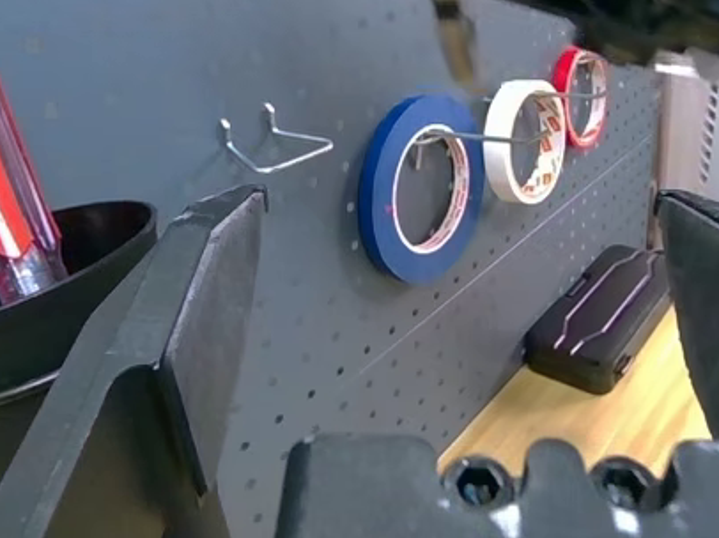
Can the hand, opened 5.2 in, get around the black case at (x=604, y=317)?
Yes
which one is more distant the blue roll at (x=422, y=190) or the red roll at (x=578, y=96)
The more distant is the red roll.
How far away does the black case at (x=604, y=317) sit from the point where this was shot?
Looks like 61.4 cm.
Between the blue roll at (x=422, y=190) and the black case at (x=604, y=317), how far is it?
The distance is about 26.7 cm.
